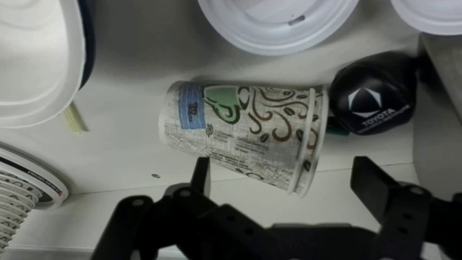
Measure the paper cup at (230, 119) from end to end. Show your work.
Actual size ≈ 12.3 cm
Edges: (165, 100), (317, 145)
Size in the image = √((317 − 165)² + (145 − 100)²) = 159 px
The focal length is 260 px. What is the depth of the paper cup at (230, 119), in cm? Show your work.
Depth = focal length × actual size ÷ size in the image = 260 × 12.3 ÷ 159 = 20.1 cm
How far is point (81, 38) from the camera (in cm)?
11.3
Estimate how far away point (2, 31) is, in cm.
17.2
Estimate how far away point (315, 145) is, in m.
0.18
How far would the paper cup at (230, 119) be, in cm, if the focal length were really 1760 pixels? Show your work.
Depth = focal length × actual size ÷ size in the image = 1760 × 12.3 ÷ 159 = 136.2 cm
